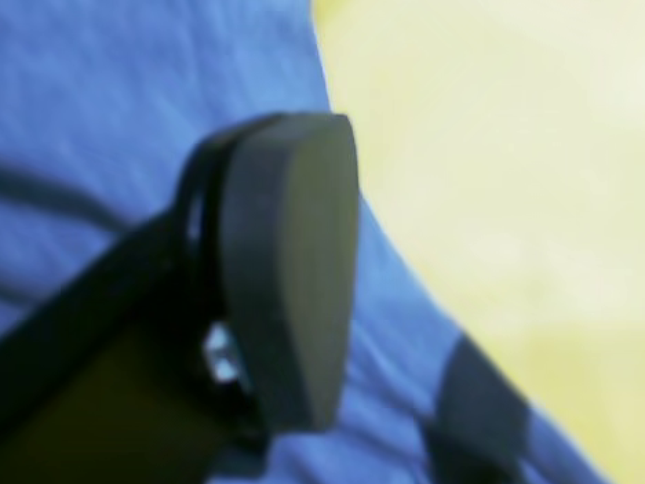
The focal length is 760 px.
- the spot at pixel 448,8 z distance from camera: 9.1 in
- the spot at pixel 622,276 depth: 9.2 in
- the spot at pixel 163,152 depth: 7.7 in
